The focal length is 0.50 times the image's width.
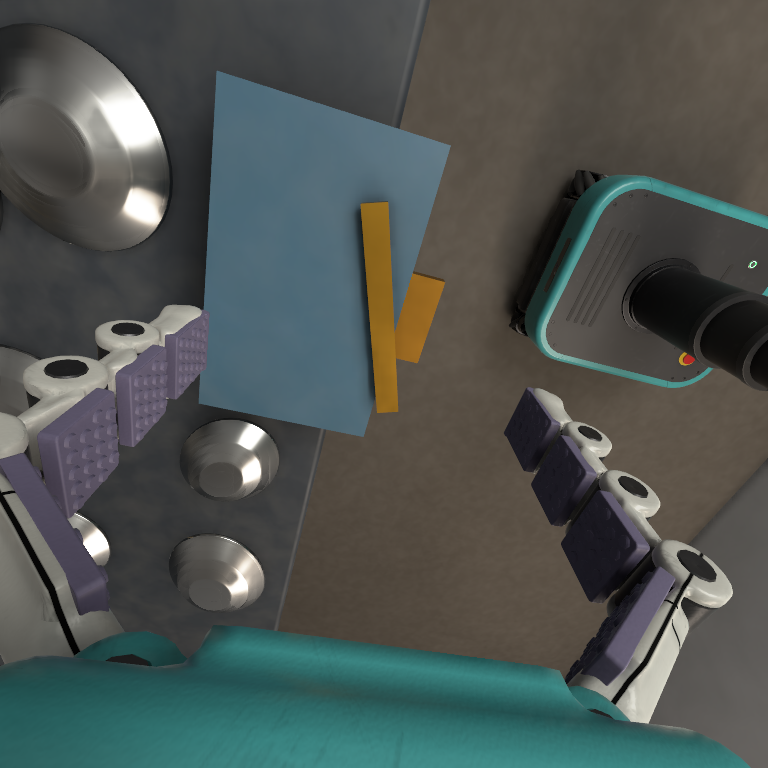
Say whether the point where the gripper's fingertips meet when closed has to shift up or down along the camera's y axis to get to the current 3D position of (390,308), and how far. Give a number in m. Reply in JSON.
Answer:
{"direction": "up", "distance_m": 0.059}

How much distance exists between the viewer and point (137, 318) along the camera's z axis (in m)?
0.402

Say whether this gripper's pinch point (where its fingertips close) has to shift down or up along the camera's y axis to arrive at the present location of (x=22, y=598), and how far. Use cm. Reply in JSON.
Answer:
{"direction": "down", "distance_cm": 3.2}

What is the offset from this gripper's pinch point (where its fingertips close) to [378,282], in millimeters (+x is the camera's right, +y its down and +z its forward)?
(1, -77, 168)

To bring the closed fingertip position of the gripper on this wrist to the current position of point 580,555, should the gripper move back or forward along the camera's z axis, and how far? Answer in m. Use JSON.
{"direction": "back", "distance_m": 0.043}

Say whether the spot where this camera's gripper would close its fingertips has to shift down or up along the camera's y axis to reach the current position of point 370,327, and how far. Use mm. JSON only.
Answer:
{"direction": "up", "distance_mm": 44}

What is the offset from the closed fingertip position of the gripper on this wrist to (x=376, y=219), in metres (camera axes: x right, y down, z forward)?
(0.000, -0.118, 0.145)

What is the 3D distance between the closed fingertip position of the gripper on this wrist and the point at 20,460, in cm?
10.1

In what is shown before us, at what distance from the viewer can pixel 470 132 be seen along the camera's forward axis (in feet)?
3.462

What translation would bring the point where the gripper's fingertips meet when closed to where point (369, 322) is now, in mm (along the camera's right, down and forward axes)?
(-7, -50, 194)

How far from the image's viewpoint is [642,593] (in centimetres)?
7.8

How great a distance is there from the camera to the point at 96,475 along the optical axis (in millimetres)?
90

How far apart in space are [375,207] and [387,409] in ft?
0.570

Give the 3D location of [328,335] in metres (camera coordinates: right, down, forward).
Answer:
(-0.048, -0.042, 0.349)

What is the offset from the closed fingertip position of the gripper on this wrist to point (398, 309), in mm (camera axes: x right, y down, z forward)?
(18, -60, 189)

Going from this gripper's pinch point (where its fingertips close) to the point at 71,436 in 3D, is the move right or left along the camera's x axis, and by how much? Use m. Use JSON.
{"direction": "left", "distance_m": 0.054}

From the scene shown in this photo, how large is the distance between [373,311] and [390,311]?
0.014 m

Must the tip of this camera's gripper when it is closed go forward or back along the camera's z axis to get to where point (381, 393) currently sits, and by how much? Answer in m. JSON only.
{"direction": "forward", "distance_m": 0.217}

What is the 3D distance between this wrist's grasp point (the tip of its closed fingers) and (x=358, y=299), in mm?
197

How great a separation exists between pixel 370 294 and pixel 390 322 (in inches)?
1.13
